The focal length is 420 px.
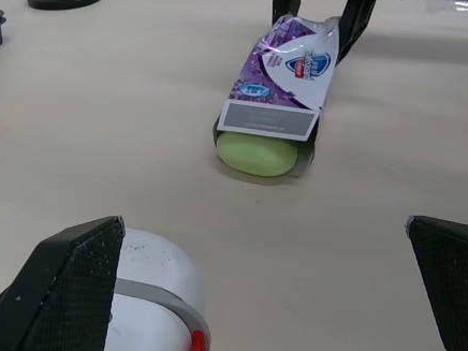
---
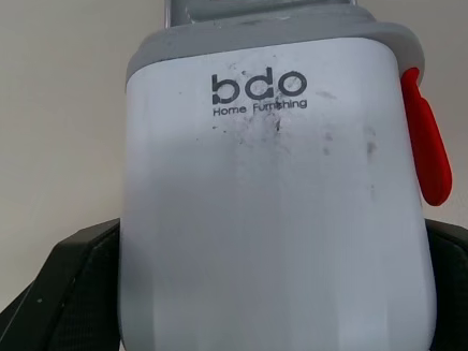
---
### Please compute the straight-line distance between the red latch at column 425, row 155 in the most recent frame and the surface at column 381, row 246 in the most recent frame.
1.3 inches

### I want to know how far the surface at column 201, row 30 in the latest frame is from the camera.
3.7 inches

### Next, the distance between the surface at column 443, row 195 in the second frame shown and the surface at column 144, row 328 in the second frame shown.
2.7 inches

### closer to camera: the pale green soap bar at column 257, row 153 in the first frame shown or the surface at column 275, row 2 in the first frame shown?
the pale green soap bar at column 257, row 153 in the first frame shown

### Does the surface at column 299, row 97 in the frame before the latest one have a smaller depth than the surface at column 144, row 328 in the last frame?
no

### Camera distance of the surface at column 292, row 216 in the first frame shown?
9.1 inches

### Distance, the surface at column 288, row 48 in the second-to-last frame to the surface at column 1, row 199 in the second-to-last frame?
8.4 inches

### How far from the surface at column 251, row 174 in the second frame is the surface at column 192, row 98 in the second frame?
0.8 inches

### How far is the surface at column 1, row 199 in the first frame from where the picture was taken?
9.9 inches

